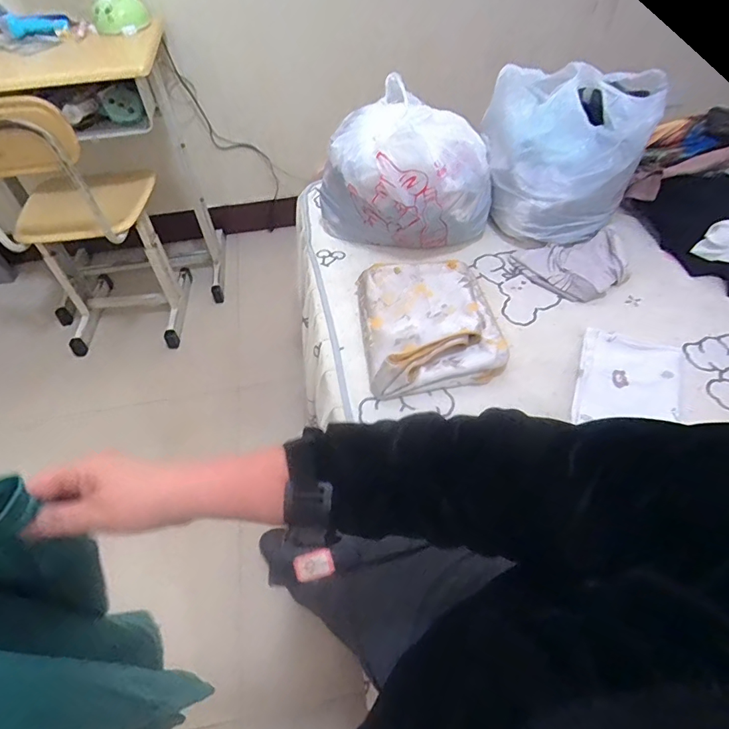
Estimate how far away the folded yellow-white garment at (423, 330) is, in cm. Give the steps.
Opposite edges: (362, 340), (506, 340)
True span: about 25.5 cm
Span in pixels = 506 - 362 = 144 px
Focal length: about 460 px
Distance from the camera = focal length * true span / span in pixels = 460 * 25.5 / 144 = 81.5 cm
